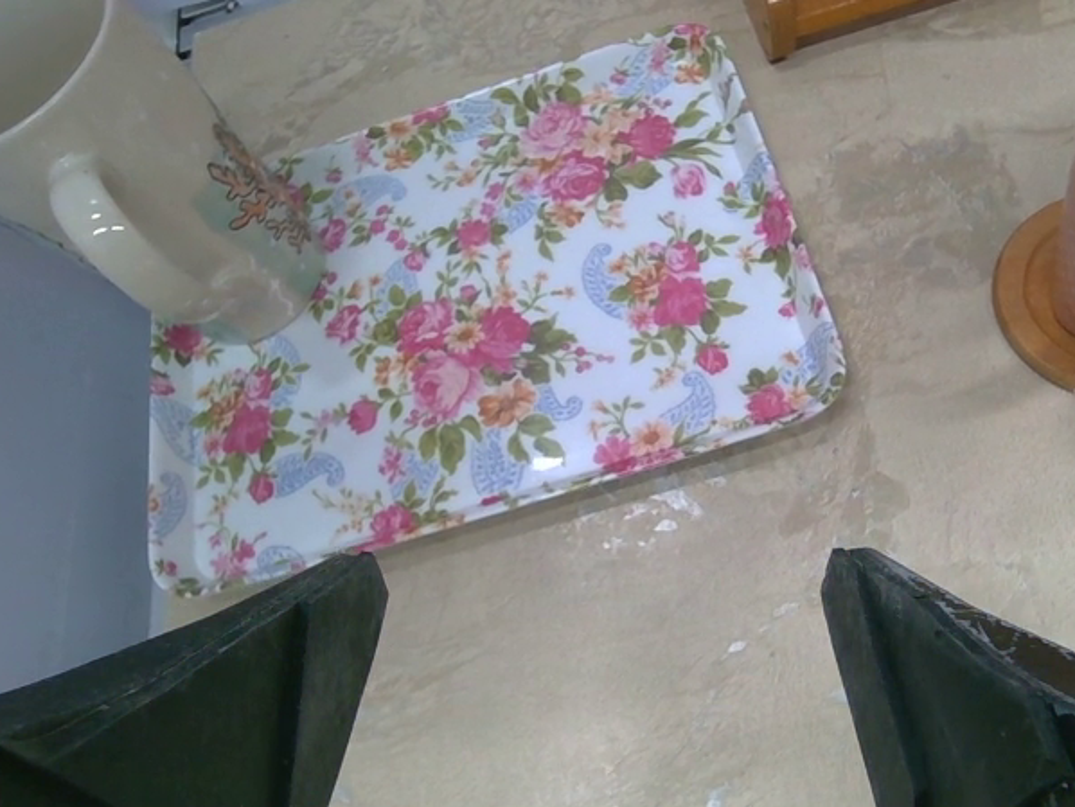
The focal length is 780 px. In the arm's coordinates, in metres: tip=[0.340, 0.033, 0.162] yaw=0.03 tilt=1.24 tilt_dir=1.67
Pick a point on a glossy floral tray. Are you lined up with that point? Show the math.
Glossy floral tray: pixel (500, 306)
Where the gripper would land, going straight down: (702, 663)
Offset right in the image ≈ -0.084 m
Offset up in the image ≈ 0.154 m
Image right, in the arm's axes = (cos(yaw), sin(yaw)) = (cos(0.03), sin(0.03)) = (1.000, 0.030)
Image up, in the arm's axes = (-sin(yaw), cos(yaw)) = (-0.030, 1.000)
Move = offset right · image right + offset up · image up = -0.084 · (1.000, 0.030) + 0.154 · (-0.030, 1.000) = (-0.089, 0.151) m
New position = tip + move = (0.340, 0.033) + (-0.089, 0.151) = (0.251, 0.184) m
Length of the move = √((-0.089)² + 0.151²) = 0.175 m
Lined up (within 0.02 m)? 0.175 ≥ 0.02, so no
